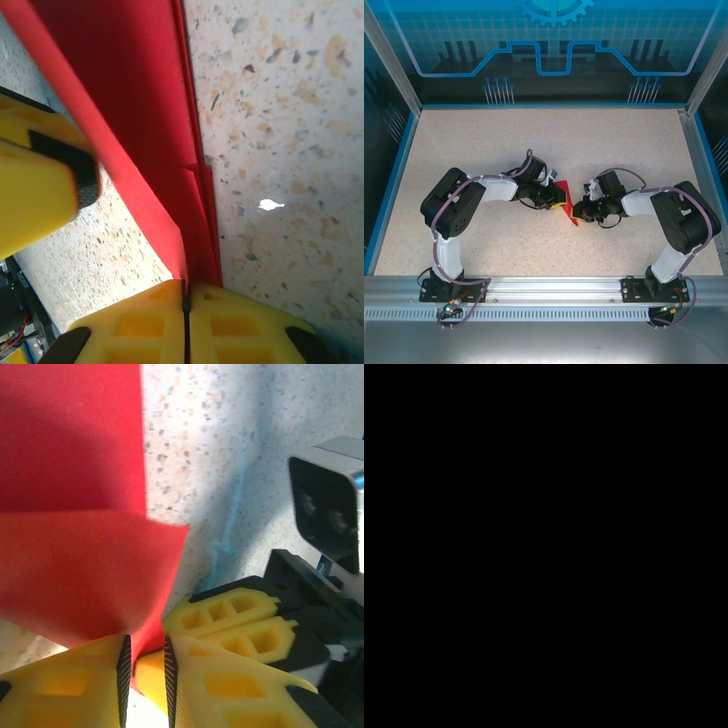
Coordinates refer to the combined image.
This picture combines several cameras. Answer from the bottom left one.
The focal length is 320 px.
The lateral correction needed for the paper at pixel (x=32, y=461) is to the left.
